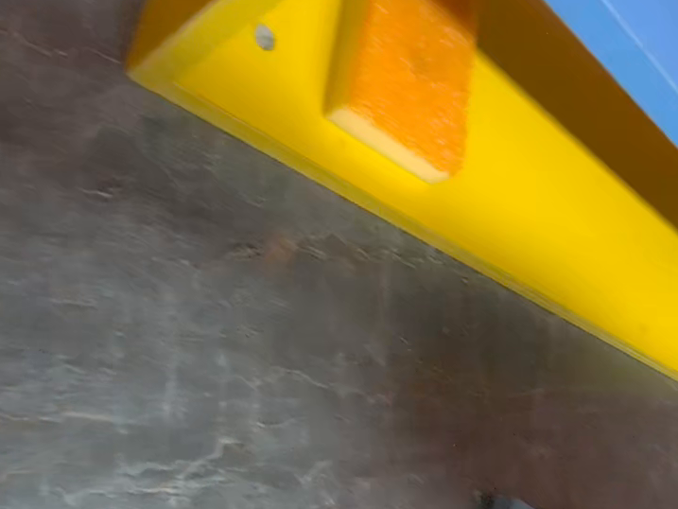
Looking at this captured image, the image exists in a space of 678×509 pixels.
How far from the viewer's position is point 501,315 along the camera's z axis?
358mm

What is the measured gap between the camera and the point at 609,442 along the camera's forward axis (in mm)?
426

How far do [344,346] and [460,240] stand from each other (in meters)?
0.086

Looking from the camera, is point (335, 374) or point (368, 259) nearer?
point (335, 374)

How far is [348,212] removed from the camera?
28.8 centimetres

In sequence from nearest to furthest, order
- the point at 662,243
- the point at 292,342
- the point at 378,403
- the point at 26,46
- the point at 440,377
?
the point at 26,46
the point at 292,342
the point at 378,403
the point at 440,377
the point at 662,243

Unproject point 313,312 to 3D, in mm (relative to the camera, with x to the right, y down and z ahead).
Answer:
(-11, 23, 267)

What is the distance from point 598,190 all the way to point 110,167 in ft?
1.082

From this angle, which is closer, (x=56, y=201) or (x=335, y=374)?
(x=56, y=201)

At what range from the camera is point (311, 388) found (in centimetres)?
26.2

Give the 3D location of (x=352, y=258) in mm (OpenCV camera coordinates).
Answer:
(6, 2, 286)

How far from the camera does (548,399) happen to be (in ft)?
1.243

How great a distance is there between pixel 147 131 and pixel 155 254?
1.61 inches

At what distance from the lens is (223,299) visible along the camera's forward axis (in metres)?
0.239

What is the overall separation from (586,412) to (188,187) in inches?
11.79

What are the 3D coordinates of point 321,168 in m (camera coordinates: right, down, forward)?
(-0.007, -0.033, 0.265)

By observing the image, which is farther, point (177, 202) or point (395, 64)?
point (395, 64)

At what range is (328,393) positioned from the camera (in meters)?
0.267

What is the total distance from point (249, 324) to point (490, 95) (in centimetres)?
19.4

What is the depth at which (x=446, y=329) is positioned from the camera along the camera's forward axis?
0.324 metres

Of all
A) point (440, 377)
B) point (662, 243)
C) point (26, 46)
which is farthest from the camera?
point (662, 243)

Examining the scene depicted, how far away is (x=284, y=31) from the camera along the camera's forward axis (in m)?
0.259

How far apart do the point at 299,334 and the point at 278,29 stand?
0.115 meters
